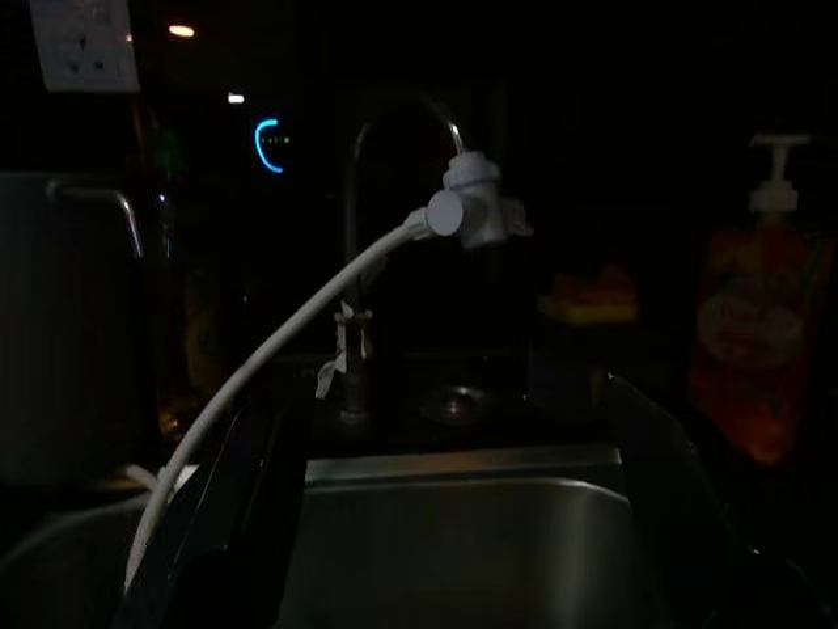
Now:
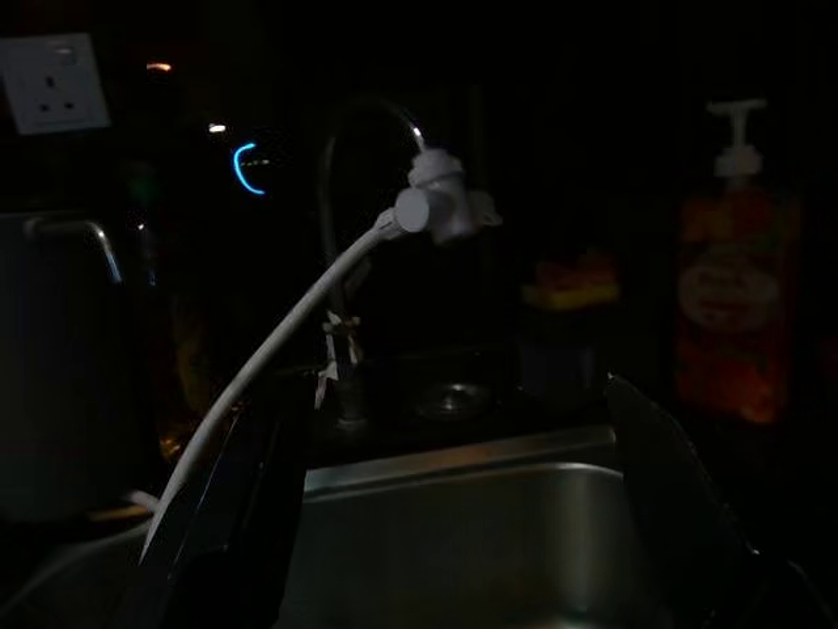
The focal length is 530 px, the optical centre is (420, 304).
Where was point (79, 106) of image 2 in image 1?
[109, 68]
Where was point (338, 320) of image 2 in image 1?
[351, 312]
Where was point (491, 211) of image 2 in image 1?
[522, 221]
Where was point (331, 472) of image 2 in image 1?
[330, 464]
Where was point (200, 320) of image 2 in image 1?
[212, 298]
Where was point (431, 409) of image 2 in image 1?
[434, 410]
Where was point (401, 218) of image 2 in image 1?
[432, 219]
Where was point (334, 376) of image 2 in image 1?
[342, 369]
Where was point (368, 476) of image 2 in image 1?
[366, 473]
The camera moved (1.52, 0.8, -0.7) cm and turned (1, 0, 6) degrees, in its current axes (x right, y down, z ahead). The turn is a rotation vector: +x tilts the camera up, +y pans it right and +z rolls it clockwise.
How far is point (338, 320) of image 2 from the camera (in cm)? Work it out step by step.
Match in image 1: (351, 312)
Lens distortion: small
Corrected for the turn = (351, 312) rotated by (-1, 0, -6) degrees = (353, 328)
Shift in x = 353 − 338 = 15 px
Pixels from centre = 353 − 420 = -67 px
Depth = (focal length × move right − pixels from centre × move ahead) ÷ shift = (530 × 1.52 − (-67) × (-0.7)) ÷ 15 = (805.6 − 46.9) ÷ 15 = 758.7 ÷ 15 = 50.6 cm
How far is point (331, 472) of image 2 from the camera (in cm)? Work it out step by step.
Match in image 1: (330, 464)
Lens distortion: small
Corrected for the turn = (330, 464) rotated by (-1, 0, -6) degrees = (347, 483)
Shift in x = 347 − 331 = 16 px
Pixels from centre = 347 − 420 = -73 px
Depth = (focal length × move right − pixels from centre × move ahead) ÷ shift = (530 × 1.52 − (-73) × (-0.7)) ÷ 16 = (805.6 − 51.1) ÷ 16 = 754.5 ÷ 16 = 47.2 cm
